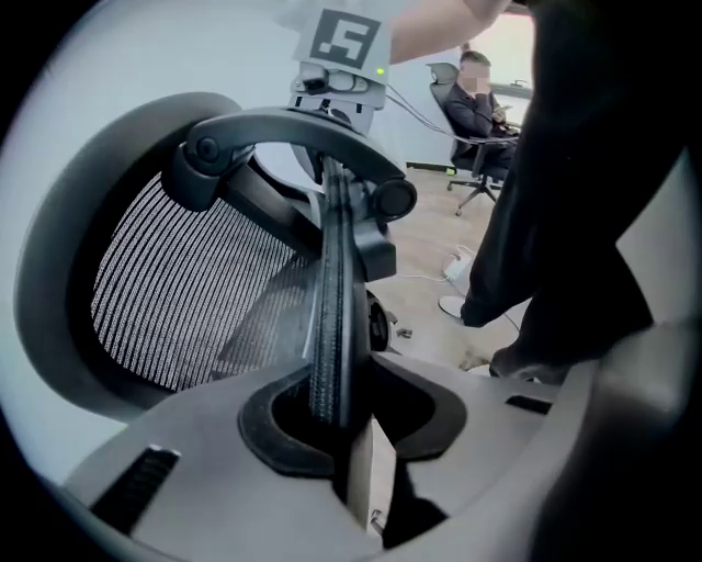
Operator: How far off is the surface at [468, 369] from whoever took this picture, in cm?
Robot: About 75 centimeters from the camera.
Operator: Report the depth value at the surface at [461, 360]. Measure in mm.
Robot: Maybe 788 millimeters.
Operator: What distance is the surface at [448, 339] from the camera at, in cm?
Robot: I'd say 87 centimeters.
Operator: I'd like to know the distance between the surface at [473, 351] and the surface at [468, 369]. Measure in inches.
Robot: I get 4 inches.
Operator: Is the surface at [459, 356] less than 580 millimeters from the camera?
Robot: No
